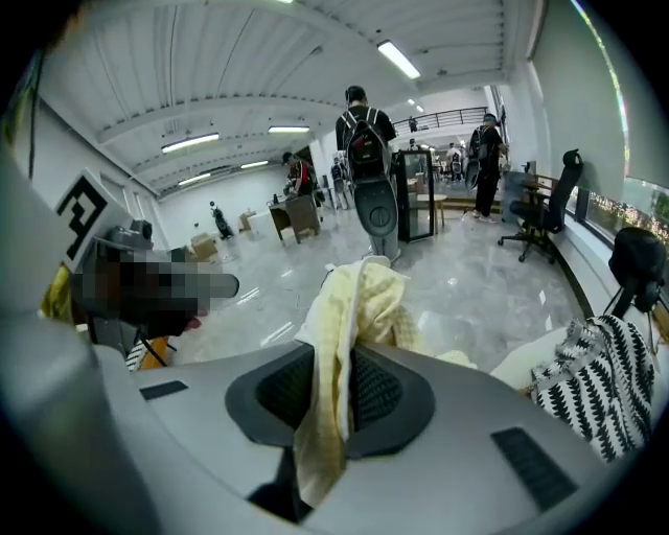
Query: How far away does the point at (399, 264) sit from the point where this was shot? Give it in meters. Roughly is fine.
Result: 1.4 m
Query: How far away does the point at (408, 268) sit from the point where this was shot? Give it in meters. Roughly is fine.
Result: 1.3 m
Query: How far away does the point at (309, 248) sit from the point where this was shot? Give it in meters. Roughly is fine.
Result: 2.3 m
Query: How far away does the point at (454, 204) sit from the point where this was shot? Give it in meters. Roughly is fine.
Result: 2.7 m
